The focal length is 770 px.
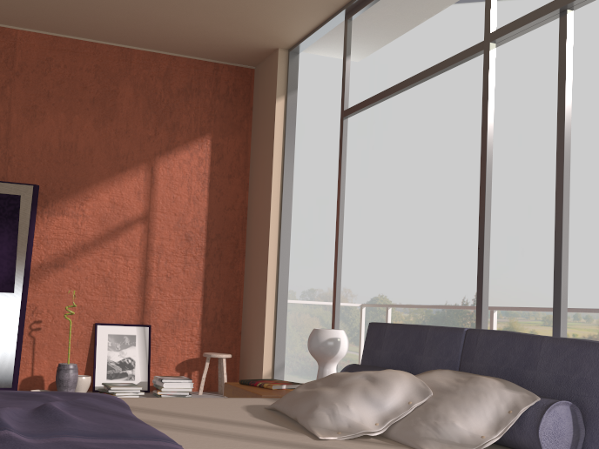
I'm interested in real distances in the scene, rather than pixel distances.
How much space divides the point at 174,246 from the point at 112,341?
947mm

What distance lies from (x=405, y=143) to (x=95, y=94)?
17721 mm

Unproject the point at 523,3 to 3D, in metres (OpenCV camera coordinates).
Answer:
(6.50, -6.40, 22.89)

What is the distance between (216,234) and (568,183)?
3811 mm

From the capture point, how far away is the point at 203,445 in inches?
91.6

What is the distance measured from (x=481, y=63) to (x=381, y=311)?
7828 millimetres

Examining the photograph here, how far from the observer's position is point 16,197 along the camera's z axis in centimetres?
569

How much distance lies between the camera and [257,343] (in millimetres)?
6317

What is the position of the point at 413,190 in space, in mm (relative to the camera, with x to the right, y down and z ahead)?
(3398, -989, 23122)

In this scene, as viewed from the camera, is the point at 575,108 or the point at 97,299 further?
the point at 575,108

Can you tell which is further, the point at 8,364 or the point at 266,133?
the point at 266,133

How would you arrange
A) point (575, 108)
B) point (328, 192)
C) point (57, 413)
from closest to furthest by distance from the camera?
point (57, 413), point (575, 108), point (328, 192)

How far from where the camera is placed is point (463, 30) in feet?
76.4

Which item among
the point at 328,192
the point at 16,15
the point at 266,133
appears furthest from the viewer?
the point at 328,192

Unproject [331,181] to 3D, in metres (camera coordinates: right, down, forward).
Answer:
(0.97, -1.32, 23.88)

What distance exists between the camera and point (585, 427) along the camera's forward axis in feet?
8.08

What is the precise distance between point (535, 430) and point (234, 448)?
3.08ft

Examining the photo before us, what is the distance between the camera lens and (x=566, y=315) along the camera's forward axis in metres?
3.33

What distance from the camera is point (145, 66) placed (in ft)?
21.6

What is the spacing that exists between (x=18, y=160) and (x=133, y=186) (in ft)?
3.06

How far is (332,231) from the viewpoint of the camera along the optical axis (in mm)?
23681

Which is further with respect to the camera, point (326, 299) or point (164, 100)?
point (326, 299)

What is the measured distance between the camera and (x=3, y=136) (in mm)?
6076
